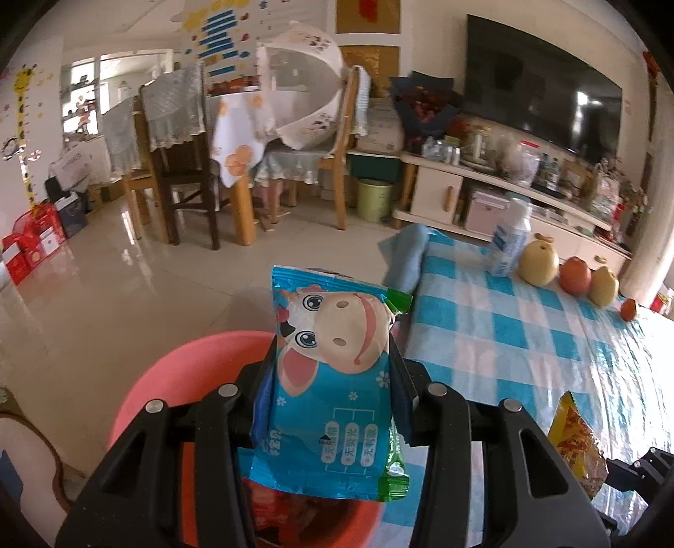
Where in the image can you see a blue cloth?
(405,253)

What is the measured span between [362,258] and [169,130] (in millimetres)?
1095

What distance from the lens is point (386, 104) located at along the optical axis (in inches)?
48.54

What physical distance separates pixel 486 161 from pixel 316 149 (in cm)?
92.5

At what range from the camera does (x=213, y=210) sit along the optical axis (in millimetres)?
1164

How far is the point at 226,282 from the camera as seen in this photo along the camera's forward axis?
1065 millimetres

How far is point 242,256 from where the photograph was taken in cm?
122.7

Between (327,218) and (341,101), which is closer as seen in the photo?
(341,101)

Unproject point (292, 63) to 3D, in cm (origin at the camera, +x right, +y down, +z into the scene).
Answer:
(-21.7, -114.4, 103.7)

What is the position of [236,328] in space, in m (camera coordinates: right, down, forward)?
(-0.133, 0.073, 0.334)

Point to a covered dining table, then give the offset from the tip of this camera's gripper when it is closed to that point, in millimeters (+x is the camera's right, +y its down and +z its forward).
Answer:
(236, 139), offset (-420, -625, 828)

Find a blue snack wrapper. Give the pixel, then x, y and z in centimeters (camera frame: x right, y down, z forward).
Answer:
(333,380), at (0.0, 4.0, 9.3)

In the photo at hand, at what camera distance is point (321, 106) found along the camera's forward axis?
1060 millimetres

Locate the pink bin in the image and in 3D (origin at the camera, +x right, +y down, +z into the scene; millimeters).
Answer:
(169,380), at (-145, 93, 182)

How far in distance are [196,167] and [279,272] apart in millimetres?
1196

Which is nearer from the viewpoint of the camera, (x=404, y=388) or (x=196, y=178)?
(x=404, y=388)

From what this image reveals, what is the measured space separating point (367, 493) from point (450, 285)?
1.111ft

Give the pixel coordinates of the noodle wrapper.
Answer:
[577, 447]

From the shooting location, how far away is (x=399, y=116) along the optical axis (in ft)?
3.846

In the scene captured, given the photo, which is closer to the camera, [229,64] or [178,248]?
[178,248]

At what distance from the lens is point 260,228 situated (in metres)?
1.458

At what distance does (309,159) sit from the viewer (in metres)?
1.203
